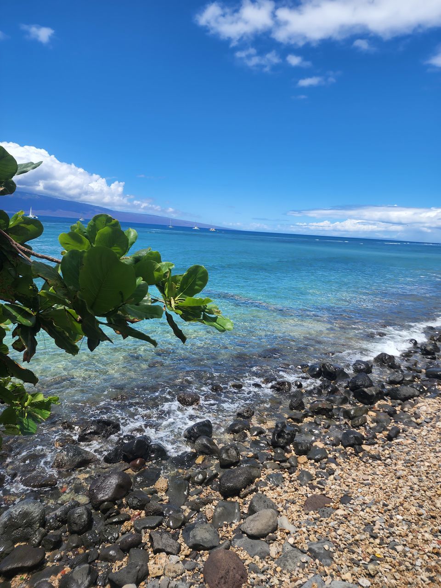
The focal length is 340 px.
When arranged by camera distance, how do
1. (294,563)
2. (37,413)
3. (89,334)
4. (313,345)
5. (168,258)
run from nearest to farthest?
(89,334) → (37,413) → (294,563) → (313,345) → (168,258)

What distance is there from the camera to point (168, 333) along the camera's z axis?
12.8m

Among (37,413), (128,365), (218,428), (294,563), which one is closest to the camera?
(37,413)

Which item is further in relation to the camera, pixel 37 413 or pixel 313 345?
pixel 313 345

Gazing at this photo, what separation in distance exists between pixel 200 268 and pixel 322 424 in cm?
695

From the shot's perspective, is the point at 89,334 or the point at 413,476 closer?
the point at 89,334

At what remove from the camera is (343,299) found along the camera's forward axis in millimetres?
21641

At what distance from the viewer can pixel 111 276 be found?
35.3 inches

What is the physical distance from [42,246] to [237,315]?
100.0ft

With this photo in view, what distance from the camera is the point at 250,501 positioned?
15.8ft

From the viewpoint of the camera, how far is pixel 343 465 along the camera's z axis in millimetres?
5730

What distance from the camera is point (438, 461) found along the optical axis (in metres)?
5.62

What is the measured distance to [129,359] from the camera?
1029 cm

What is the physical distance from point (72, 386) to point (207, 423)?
380 cm

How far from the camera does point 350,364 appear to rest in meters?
10.7

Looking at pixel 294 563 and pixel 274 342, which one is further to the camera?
pixel 274 342

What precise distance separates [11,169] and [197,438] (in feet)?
20.4

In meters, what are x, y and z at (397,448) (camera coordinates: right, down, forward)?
(3.27, 2.85, 6.20)

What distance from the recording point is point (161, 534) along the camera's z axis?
4.24m

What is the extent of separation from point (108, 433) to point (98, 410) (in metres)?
1.00

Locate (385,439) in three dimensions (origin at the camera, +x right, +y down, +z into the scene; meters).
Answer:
(3.22, 2.84, 6.55)

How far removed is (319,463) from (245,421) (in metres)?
1.81

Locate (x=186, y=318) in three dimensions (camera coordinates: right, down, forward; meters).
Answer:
(-0.13, 0.09, 1.25)
